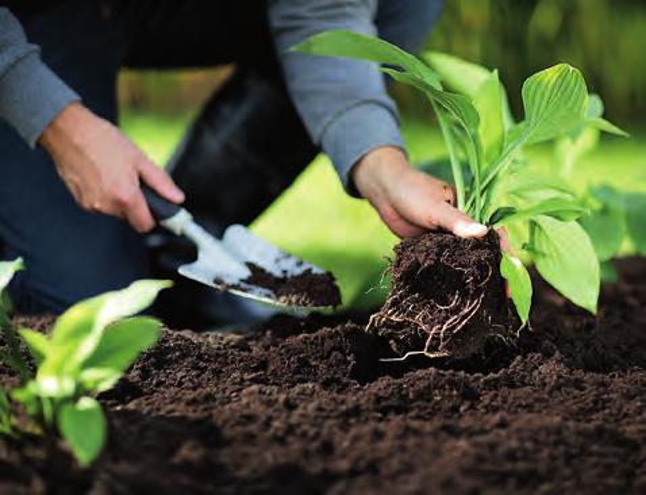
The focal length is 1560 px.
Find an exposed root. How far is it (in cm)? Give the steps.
Position in the image: (443, 302)
Edge pixels: (368, 330), (499, 275)
Apparent span = sqrt((499 - 368)^2 + (330 - 275)^2) = 142 px
True span: about 13.5 cm
Distance from the camera = focal length * true span / apparent span = 1560 * 13.5 / 142 = 148.3 cm
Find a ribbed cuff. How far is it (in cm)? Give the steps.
Position in the image: (360, 137)
Edge pixels: (333, 164), (388, 108)
Apparent span = sqrt((388 - 333)^2 + (164 - 108)^2) = 78 px
True span: about 8.5 cm
Distance from the camera = focal length * true span / apparent span = 1560 * 8.5 / 78 = 170.0 cm
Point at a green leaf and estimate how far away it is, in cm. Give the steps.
Position in the image: (365, 52)
Edge pixels: (293, 46), (437, 75)
Apparent span = sqrt((437 - 293)^2 + (75 - 46)^2) = 147 px
True span: about 13.2 cm
Distance from the camera = focal length * true span / apparent span = 1560 * 13.2 / 147 = 140.1 cm
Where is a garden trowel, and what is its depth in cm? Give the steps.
Position in the image: (229, 254)
Edge pixels: (142, 190), (323, 306)
Apparent span = sqrt((323 - 142)^2 + (306 - 190)^2) = 215 px
True span: about 23.3 cm
Distance from the camera = focal length * true span / apparent span = 1560 * 23.3 / 215 = 169.1 cm
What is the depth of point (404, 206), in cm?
156.8
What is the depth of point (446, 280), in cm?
147.6
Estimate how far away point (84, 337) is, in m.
1.216
